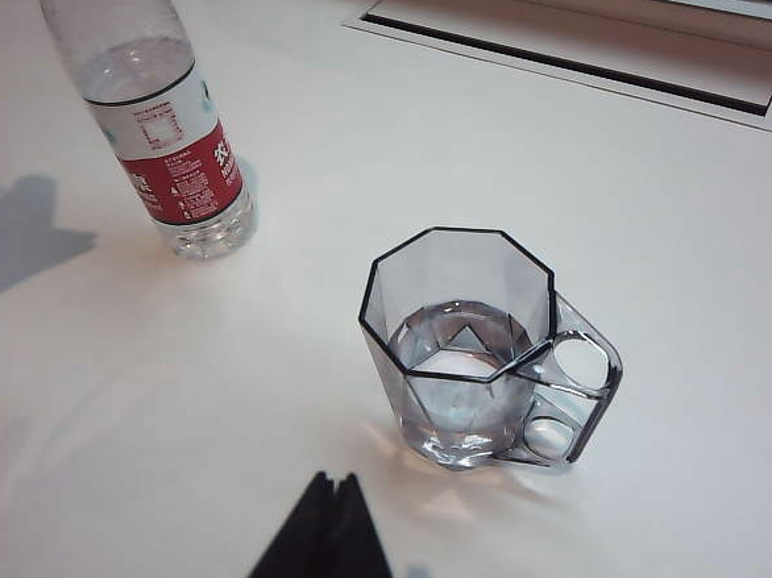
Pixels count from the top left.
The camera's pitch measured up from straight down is 39 deg.
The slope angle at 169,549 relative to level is 0 deg.
